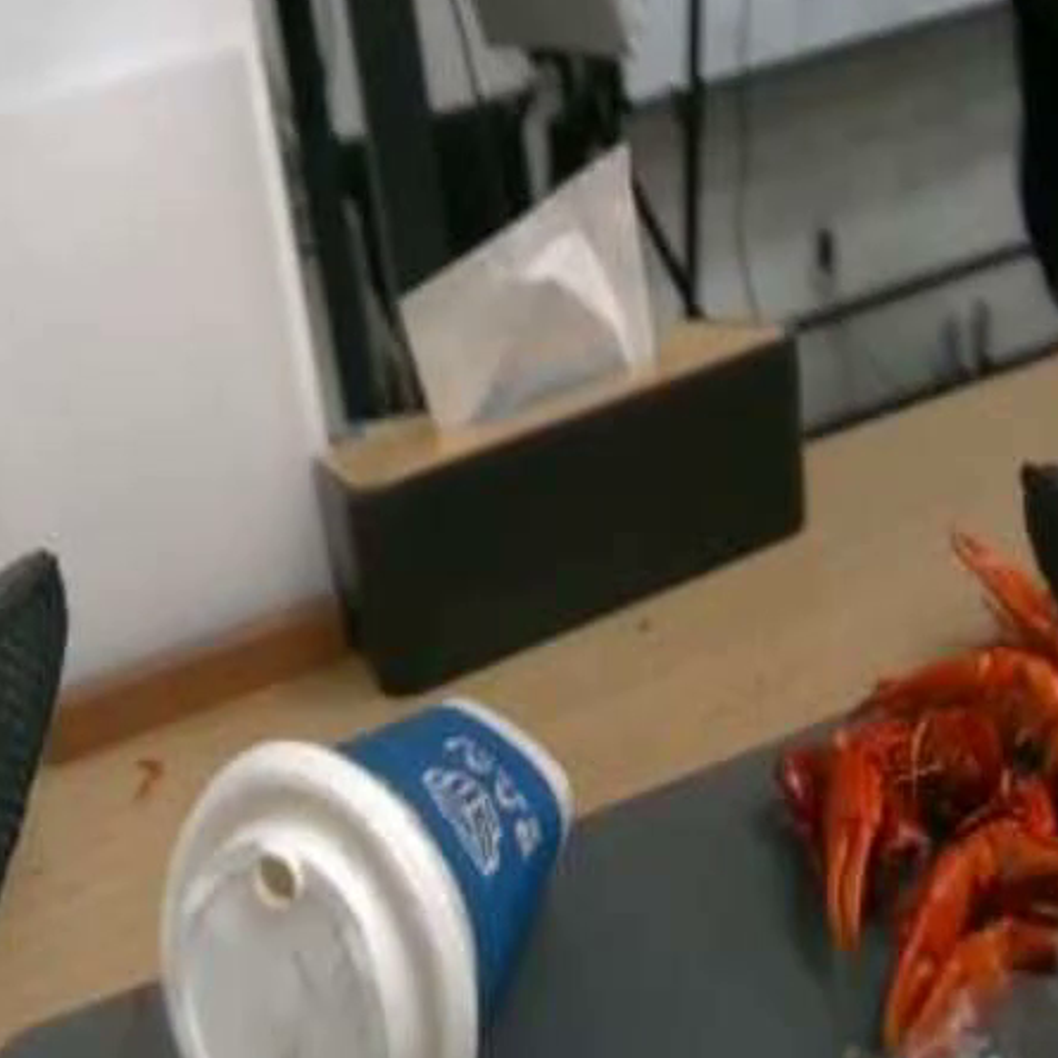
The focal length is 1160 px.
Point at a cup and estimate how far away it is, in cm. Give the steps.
Location: (350, 885)
Edge pixels: (169, 876), (500, 997)
Apparent size = sqrt((500 - 169)^2 + (997 - 876)^2) = 352 px
Physical size: about 8.8 cm
Depth = focal length * physical size / apparent size = 1160 * 8.8 / 352 = 29.0 cm
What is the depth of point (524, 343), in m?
0.54
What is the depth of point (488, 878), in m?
0.30
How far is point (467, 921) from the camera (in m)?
0.28
